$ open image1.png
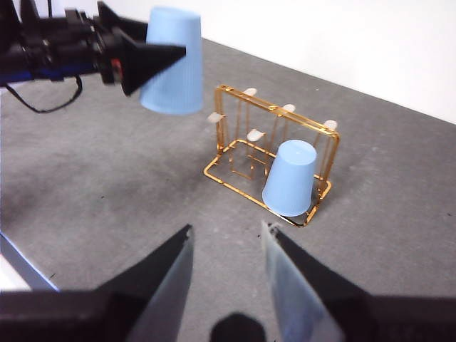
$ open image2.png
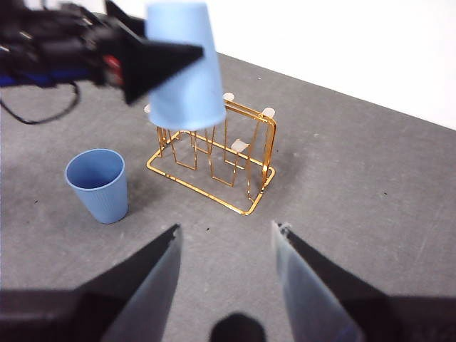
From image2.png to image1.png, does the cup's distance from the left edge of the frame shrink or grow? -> grow
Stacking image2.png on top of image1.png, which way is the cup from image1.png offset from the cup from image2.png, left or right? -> right
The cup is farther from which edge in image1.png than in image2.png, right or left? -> left
